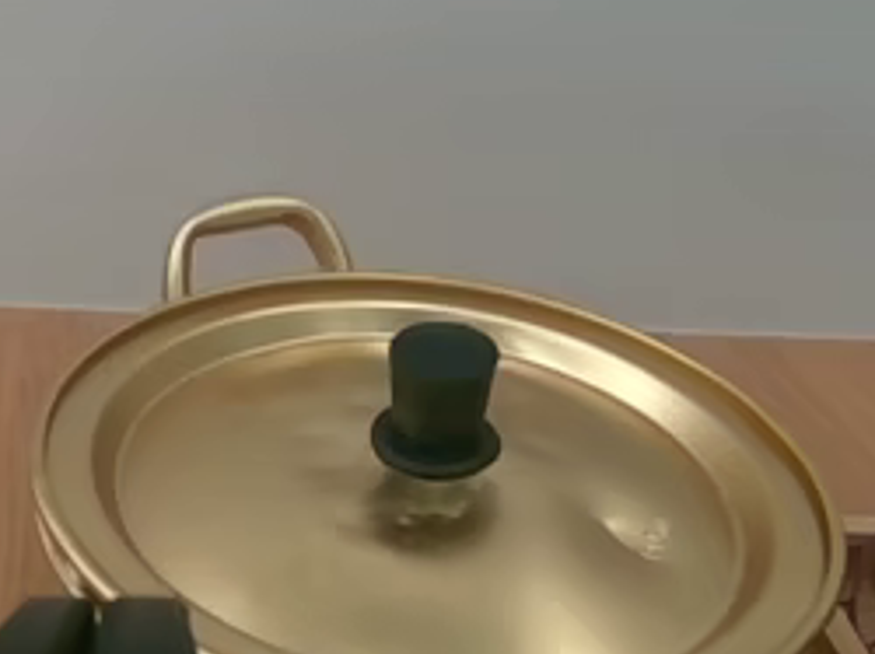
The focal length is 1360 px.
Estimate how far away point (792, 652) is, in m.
0.247
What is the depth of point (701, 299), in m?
0.511
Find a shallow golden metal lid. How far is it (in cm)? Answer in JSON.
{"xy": [649, 550], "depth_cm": 27.7}
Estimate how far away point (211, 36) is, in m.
0.458
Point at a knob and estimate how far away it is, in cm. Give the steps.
Pixel: (428, 435)
Opposite edges: (435, 323), (435, 477)
Apparent size = 477 - 323 = 154 px
True size ≈ 3.3 cm
Distance from the camera = focal length * true size / apparent size = 1360 * 3.3 / 154 = 29.1 cm
